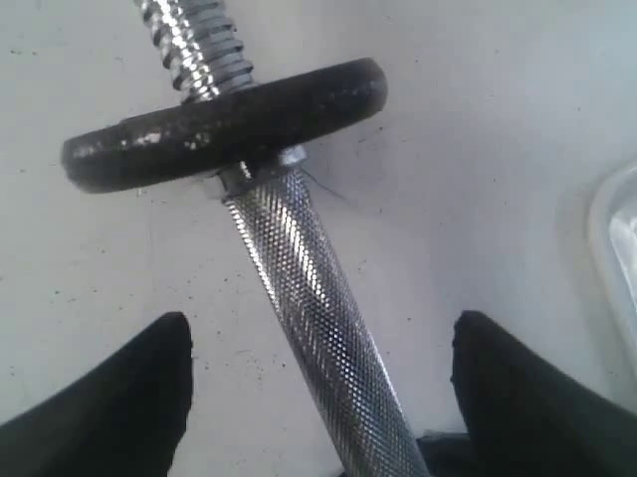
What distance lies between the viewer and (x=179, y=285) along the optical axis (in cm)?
19.7

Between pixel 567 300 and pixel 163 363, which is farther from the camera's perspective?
pixel 567 300

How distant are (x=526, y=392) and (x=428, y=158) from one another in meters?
0.156

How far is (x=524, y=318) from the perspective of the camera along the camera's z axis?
0.230m

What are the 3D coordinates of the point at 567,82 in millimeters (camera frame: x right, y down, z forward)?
(126, -67, 249)

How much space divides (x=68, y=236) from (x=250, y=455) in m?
0.113

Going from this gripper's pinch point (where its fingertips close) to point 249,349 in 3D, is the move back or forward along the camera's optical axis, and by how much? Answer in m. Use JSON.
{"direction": "forward", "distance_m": 0.085}

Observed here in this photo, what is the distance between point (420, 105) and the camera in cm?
22.8

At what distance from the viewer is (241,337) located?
0.670 ft

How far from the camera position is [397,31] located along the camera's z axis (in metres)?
0.225

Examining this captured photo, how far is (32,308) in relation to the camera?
180mm

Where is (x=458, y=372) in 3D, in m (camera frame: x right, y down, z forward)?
(0.033, 0.037, 0.116)

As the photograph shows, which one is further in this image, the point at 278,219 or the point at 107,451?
the point at 278,219

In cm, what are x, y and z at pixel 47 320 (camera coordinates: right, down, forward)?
(-9.9, 3.8, 18.1)

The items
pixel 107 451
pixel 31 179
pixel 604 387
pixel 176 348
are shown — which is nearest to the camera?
pixel 107 451

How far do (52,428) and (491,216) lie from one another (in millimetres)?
204

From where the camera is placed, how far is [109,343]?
18.8cm

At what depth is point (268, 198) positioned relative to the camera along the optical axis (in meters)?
0.128

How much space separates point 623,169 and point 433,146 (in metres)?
0.092

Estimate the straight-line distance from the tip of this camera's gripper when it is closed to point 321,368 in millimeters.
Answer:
19

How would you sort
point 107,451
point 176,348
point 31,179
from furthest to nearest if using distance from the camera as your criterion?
point 31,179 → point 176,348 → point 107,451

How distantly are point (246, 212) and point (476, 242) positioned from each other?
0.446ft

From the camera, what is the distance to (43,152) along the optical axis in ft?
0.593

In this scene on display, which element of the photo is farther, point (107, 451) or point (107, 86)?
point (107, 86)

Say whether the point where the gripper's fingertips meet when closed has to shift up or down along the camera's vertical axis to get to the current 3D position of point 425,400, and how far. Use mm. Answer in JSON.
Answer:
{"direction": "down", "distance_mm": 49}

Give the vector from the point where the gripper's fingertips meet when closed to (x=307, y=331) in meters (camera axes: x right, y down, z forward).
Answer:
(-0.004, 0.000, 0.015)

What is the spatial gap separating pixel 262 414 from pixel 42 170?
0.420 ft
